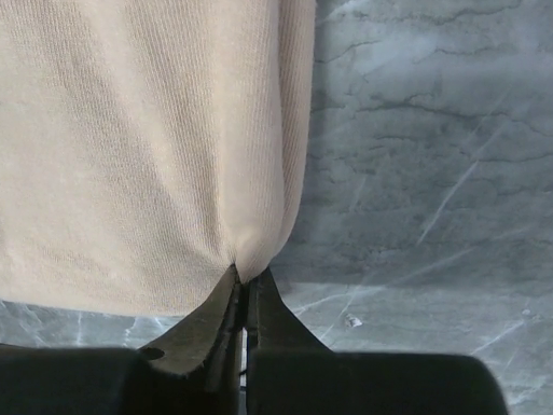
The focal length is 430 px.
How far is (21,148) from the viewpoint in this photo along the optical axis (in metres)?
0.120

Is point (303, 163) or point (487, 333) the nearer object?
point (303, 163)

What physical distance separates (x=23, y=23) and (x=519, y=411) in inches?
8.92

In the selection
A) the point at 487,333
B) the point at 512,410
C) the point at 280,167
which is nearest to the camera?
the point at 280,167

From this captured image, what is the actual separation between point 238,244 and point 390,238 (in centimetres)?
4.6

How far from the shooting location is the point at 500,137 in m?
0.100

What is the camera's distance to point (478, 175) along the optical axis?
0.355 ft

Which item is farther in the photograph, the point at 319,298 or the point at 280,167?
the point at 319,298

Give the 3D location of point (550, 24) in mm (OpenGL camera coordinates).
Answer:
(53, 35, -83)

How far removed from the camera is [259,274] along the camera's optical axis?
13.2cm

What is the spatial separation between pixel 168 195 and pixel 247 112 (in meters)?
0.038

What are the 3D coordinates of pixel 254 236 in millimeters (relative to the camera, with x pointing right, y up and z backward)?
(-6, -9, -123)

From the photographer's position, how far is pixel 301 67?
0.305ft

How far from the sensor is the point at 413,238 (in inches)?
4.98

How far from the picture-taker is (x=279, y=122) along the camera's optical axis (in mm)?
101

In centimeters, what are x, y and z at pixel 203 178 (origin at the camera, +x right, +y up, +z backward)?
(-2.0, 0.8, -11.7)

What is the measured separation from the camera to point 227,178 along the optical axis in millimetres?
114

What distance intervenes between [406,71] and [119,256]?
0.347ft

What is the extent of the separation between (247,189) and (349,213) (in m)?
0.032

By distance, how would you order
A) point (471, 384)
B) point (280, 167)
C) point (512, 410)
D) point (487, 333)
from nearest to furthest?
point (471, 384) → point (280, 167) → point (487, 333) → point (512, 410)

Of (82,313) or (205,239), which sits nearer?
(205,239)

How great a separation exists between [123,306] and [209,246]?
5.5 cm

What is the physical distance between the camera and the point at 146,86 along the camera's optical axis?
10.3 centimetres
